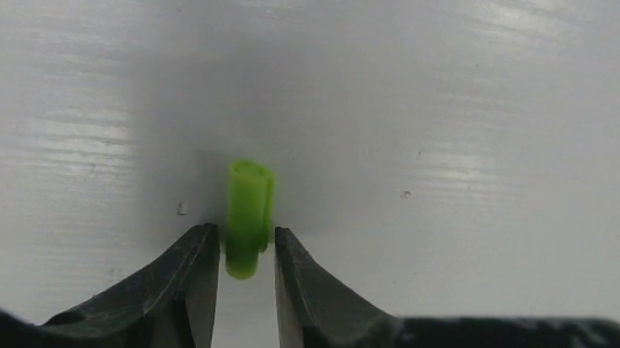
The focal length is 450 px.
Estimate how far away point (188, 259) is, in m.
0.109
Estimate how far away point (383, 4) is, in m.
0.122
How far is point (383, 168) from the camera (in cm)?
14.7
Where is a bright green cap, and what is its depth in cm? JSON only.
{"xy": [251, 181], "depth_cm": 13.4}
